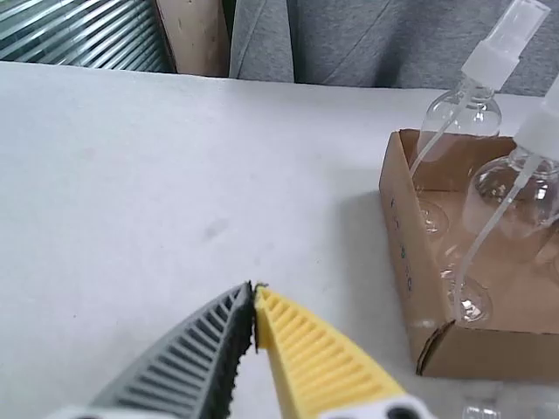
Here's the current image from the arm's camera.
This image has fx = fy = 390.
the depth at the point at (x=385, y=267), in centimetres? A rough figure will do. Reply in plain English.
The point at (x=385, y=267) appears at a camera distance of 31 centimetres.
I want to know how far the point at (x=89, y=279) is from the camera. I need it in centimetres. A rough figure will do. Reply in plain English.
The point at (x=89, y=279) lies at roughly 30 centimetres from the camera.
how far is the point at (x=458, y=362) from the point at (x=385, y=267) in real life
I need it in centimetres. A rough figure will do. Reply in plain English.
From the point at (x=385, y=267) to the point at (x=458, y=362) it is 10 centimetres.
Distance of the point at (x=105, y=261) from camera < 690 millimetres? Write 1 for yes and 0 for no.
1
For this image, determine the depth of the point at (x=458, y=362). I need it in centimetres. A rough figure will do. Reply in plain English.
The range from the camera to the point at (x=458, y=362) is 23 centimetres.
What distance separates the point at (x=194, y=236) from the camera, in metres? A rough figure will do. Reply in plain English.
The camera is separated from the point at (x=194, y=236) by 0.33 metres.
